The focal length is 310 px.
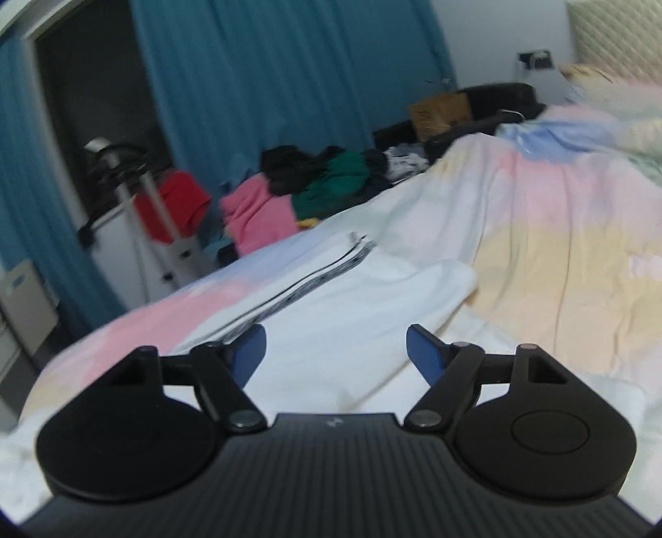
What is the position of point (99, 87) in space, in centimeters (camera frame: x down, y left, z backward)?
(-107.9, 147.2, -124.4)

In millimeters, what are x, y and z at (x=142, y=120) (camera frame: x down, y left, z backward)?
(-823, 1144, -1404)

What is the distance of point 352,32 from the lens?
136.1 centimetres

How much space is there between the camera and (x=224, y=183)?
1.503 m

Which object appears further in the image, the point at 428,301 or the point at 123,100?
the point at 123,100

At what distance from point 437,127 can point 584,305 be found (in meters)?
1.333

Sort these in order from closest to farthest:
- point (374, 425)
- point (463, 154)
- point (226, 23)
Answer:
point (374, 425), point (463, 154), point (226, 23)

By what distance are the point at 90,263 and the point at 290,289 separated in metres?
1.794

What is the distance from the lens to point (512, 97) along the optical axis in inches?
43.86

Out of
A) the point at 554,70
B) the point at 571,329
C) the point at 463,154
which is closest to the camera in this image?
the point at 571,329

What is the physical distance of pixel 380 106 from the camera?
1.576m

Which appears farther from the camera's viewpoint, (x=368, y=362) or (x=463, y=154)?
(x=463, y=154)

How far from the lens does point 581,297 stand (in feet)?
0.851

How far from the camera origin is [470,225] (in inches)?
16.99

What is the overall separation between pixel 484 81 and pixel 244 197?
144.1 centimetres

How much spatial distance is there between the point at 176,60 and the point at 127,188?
0.797m

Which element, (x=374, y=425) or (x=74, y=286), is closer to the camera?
(x=374, y=425)

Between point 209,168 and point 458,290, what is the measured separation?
1514mm

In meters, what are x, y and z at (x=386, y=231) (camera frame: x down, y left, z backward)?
(-0.048, -0.083, -0.504)

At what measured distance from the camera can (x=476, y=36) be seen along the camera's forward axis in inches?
47.28

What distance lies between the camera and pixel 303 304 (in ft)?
1.338

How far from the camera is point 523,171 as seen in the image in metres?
0.476

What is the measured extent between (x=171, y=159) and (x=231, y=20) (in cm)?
85.8
